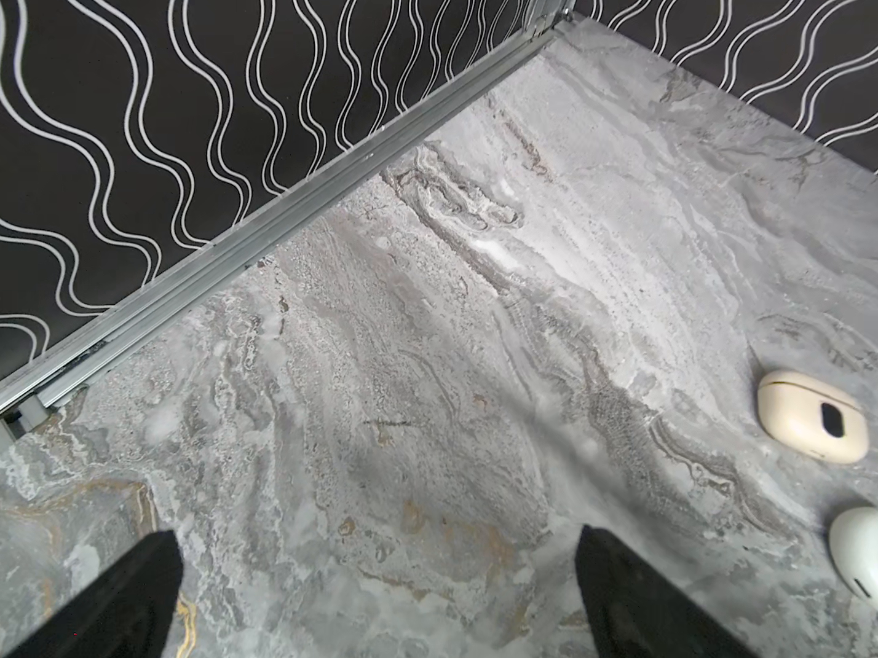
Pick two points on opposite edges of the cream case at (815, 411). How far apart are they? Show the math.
Physical size ≈ 4.1 cm
Endpoints: (799, 451), (827, 384)
Size in the image = √((827 − 799)² + (451 − 384)²) = 73 px
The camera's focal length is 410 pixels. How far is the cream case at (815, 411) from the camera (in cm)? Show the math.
Depth = focal length × physical size / size in the image = 410 × 4.1 / 73 = 23.0 cm
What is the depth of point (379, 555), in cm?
20.3
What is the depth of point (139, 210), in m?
0.26
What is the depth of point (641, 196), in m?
0.34
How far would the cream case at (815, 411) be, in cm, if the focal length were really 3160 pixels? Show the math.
Depth = focal length × physical size / size in the image = 3160 × 4.1 / 73 = 177.5 cm
